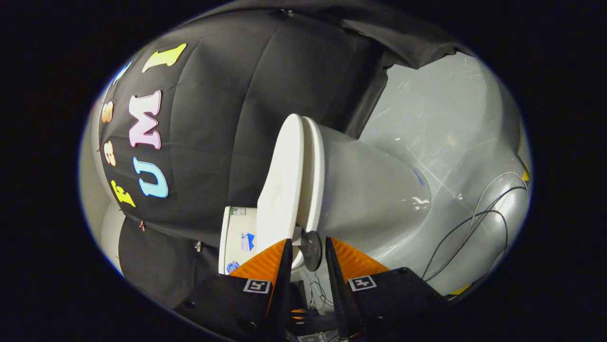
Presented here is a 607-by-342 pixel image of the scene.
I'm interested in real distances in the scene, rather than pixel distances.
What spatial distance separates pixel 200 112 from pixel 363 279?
0.787 meters

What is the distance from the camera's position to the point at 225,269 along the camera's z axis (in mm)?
374

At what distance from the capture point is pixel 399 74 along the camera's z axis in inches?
18.51

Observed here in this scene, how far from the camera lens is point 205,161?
67.3cm

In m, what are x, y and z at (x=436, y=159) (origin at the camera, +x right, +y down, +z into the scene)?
(0.375, -0.060, 0.332)

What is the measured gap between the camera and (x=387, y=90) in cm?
54.0

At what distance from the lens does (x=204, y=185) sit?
29.95 inches

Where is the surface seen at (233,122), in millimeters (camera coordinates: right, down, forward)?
(-326, -278, 592)

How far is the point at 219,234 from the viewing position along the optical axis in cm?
106.3

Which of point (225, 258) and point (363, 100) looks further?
point (363, 100)

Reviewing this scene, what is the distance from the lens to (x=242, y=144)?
26.46 inches

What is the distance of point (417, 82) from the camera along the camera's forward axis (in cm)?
39.0

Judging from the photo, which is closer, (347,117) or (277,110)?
(277,110)

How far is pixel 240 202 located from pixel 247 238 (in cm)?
45.4

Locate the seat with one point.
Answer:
(313,175)

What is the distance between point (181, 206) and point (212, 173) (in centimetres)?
45.9

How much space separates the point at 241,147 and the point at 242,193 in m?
0.335

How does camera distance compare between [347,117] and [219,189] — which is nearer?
[347,117]
